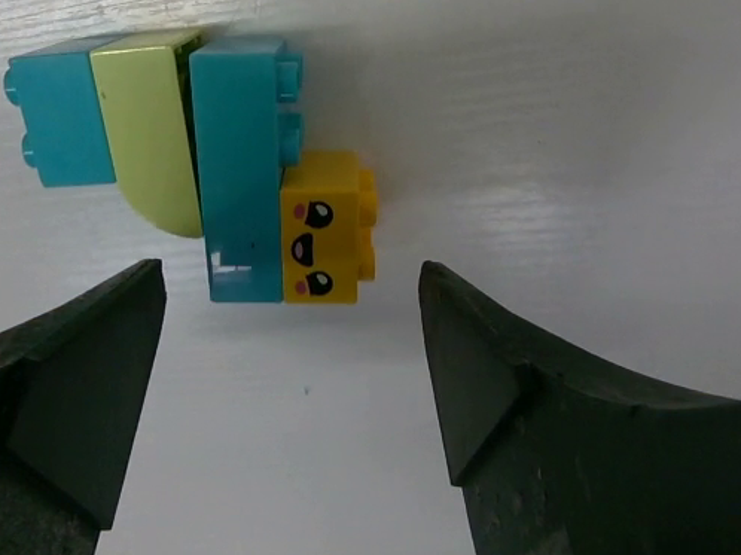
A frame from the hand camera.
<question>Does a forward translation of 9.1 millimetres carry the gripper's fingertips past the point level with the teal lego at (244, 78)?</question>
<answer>no</answer>
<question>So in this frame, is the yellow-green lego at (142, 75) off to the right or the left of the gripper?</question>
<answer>left</answer>
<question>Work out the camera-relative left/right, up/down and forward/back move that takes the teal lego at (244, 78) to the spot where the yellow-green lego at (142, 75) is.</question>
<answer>left by 23 millimetres, up by 1 millimetre, forward by 1 millimetre</answer>
